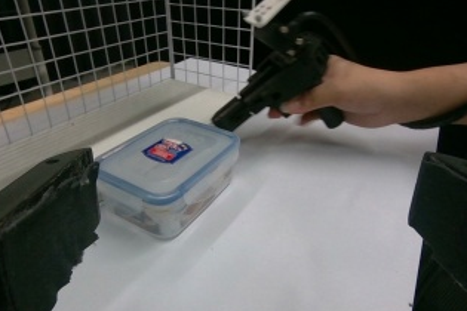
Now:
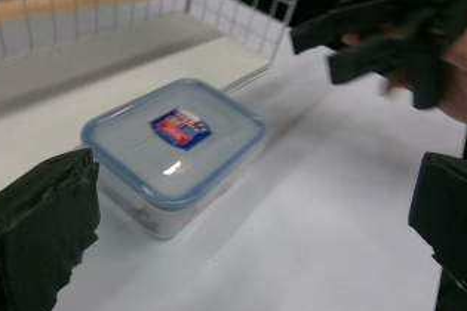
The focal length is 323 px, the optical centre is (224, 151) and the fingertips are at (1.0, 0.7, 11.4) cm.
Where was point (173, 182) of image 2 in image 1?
[163, 184]
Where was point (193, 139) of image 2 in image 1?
[177, 156]
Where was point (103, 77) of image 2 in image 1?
[107, 135]
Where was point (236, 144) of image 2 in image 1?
[213, 153]
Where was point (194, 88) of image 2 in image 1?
[177, 123]
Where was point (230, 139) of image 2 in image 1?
[208, 151]
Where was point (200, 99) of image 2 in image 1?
[182, 130]
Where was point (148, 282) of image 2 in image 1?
[156, 272]
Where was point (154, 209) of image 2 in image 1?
[150, 207]
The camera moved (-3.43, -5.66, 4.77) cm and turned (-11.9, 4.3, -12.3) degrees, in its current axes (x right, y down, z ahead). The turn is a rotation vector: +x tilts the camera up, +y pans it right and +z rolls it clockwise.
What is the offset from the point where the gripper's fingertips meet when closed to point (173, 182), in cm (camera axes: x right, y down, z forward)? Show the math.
Match in image 1: (163, 184)
Lens distortion: small
Corrected for the turn = (163, 184) rotated by (11.9, -4.3, 12.3) degrees = (139, 100)
Disparity in y = 100 - 182 = -82 px
Pixels from centre = 100 - 151 = -51 px
Depth = (focal length * move down - pixels from centre * move ahead) / disparity = (323 * (-5.66) - (-51) * 4.77) / (-82) = (-1828.18 - (-243.27)) / (-82) = -1584.91 / (-82) = 19.3 cm
Right of the camera = (x - centre x) * depth / focal length = (173 - 224) * 19.3 / 323 = -3.0 cm
Down from the camera = (y - centre y) * depth / focal length = (182 - 151) * 19.3 / 323 = 1.9 cm
Offset = (right, down, depth) - fingertips = (-3.0, 1.9, 19.3) - (1.0, 0.7, 11.4) = (-4.0, 1.2, 7.9) cm
Would the fingertips close on that exact spot? no
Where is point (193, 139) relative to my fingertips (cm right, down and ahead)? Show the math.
Match in image 1: (177, 156)
Lens distortion: small
Corrected for the turn = (177, 156) rotated by (11.9, -4.3, 12.3) degrees = (158, 75)
Disparity in y = 75 - 139 = -64 px
Pixels from centre = 75 - 151 = -76 px
Depth = (focal length * move down - pixels from centre * move ahead) / disparity = (323 * (-5.66) - (-76) * 4.77) / (-64) = (-1828.18 - (-362.52)) / (-64) = -1465.66 / (-64) = 22.9 cm
Right of the camera = (x - centre x) * depth / focal length = (193 - 224) * 22.9 / 323 = -2.2 cm
Down from the camera = (y - centre y) * depth / focal length = (139 - 151) * 22.9 / 323 = -0.9 cm
Offset = (right, down, depth) - fingertips = (-2.2, -0.9, 22.9) - (1.0, 0.7, 11.4) = (-3.2, -1.6, 11.5) cm
Would the fingertips close on that exact spot? no
